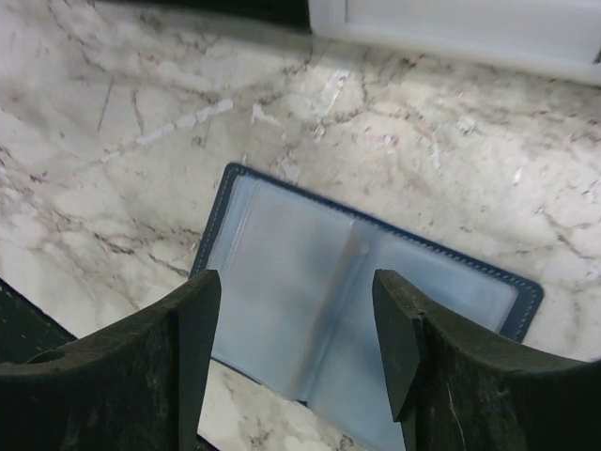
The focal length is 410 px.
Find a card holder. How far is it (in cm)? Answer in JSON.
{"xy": [294, 249], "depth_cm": 20.0}
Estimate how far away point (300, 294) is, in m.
0.20
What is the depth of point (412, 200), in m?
0.19
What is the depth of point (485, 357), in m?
0.07
